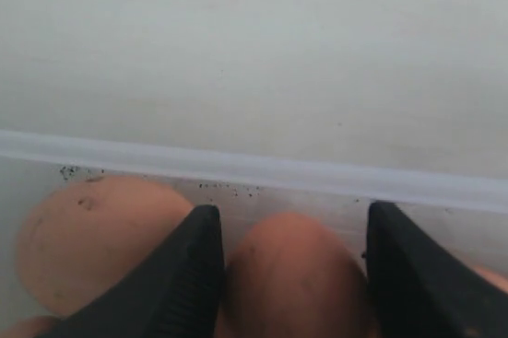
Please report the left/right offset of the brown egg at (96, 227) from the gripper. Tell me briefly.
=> From here, 53 millimeters to the left.
